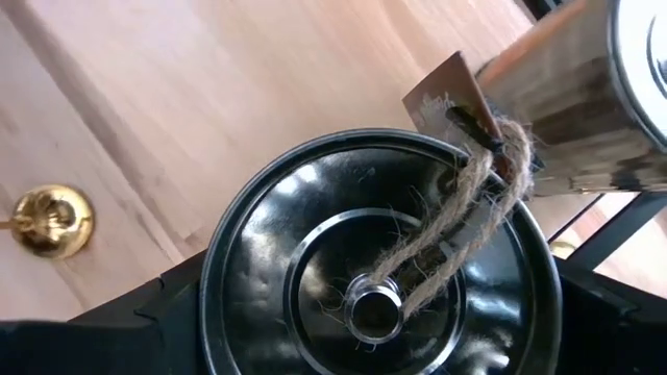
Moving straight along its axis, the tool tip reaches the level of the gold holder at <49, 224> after 16.1 centimetres.
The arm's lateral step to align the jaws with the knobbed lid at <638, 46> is 6.4 centimetres right.
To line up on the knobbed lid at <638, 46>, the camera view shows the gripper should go up.
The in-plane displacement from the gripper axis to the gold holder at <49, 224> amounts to 26.0 centimetres left and 7.4 centimetres down.
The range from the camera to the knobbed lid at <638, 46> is 8.3 centimetres.
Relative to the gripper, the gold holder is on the left.
